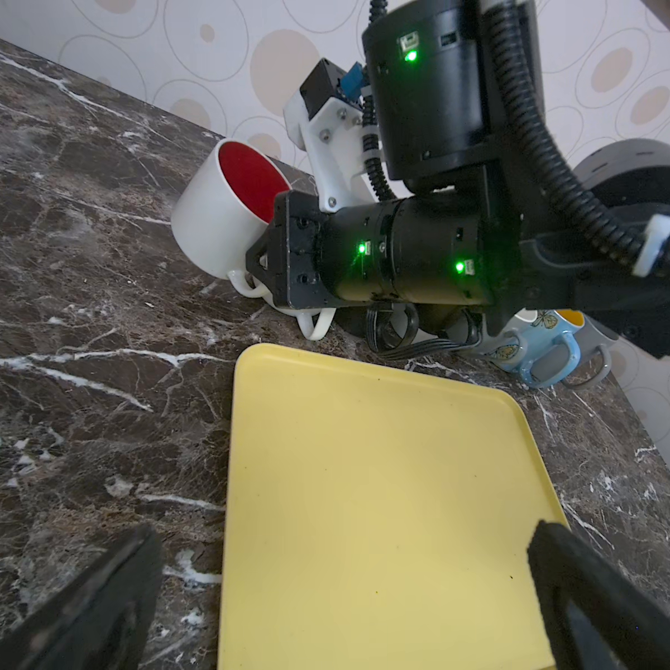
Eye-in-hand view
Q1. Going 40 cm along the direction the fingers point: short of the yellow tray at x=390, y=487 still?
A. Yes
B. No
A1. B

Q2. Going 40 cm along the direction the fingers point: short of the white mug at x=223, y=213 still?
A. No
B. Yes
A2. A

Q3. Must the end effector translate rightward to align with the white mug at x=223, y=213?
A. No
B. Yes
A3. A

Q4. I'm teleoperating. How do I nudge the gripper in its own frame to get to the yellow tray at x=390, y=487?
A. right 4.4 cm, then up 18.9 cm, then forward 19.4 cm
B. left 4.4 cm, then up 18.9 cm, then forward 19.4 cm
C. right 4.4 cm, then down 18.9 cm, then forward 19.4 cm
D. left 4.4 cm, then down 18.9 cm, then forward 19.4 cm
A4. C

